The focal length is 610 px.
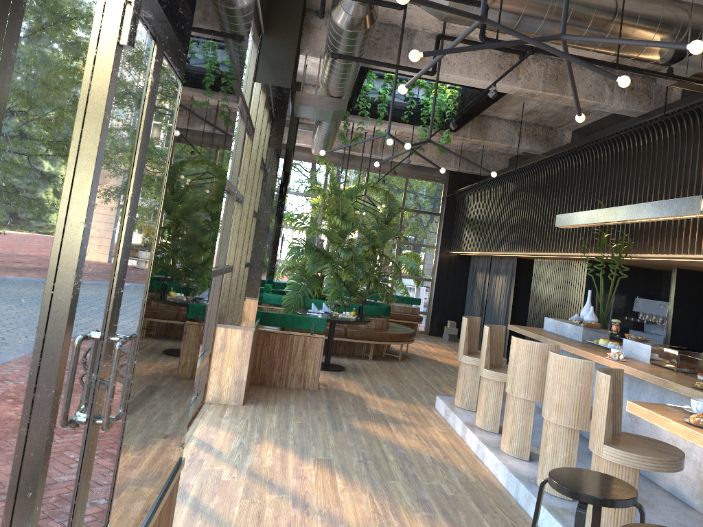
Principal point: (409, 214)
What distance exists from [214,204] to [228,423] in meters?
3.90

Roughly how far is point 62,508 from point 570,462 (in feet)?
12.0

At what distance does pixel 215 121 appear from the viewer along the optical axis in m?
1.92

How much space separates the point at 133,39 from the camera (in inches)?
54.2

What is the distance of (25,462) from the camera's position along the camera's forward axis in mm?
1290

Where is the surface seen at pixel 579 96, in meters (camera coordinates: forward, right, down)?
(7.75, 2.15, -1.51)

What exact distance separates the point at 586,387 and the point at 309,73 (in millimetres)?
7163

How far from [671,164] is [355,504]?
15.1 feet

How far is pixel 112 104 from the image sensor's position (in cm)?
136

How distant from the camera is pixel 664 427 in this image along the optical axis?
115 inches

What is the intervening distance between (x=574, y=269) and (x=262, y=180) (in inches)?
203

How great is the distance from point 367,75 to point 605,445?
7.88 m

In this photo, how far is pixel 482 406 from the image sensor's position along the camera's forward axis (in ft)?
19.3

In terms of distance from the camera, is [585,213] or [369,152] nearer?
[585,213]

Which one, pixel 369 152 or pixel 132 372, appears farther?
pixel 369 152

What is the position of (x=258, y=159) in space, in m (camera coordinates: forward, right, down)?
(6.27, -1.56, -0.57)

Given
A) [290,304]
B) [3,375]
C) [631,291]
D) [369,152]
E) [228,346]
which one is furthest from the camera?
[369,152]

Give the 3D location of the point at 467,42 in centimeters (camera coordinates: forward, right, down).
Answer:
(545, 52, -154)

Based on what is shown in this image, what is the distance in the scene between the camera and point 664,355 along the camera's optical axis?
16.3 ft

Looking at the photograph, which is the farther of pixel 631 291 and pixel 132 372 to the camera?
pixel 631 291

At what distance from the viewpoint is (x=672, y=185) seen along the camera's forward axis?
20.5 ft

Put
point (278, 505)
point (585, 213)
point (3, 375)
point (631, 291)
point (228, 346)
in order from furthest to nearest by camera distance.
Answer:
point (631, 291) > point (585, 213) > point (228, 346) > point (278, 505) > point (3, 375)

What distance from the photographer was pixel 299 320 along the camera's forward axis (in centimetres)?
726
